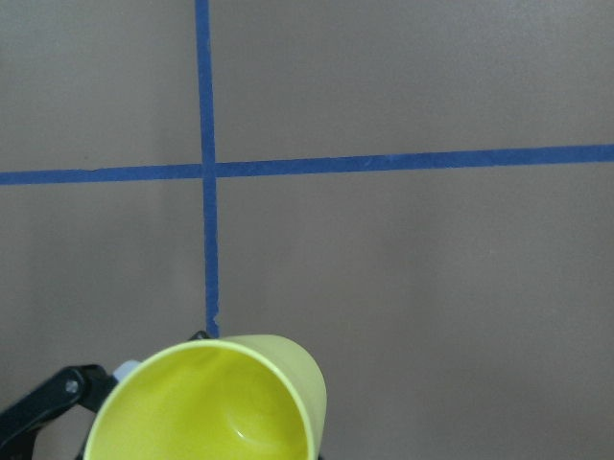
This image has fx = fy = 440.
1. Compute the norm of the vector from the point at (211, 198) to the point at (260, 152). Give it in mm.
47 millimetres
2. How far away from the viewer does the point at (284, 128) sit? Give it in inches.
11.6 inches
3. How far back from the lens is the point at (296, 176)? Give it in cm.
29.3 centimetres
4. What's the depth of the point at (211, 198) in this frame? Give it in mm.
308 millimetres
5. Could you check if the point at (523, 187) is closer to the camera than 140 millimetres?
no
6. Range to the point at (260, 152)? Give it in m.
0.298 metres
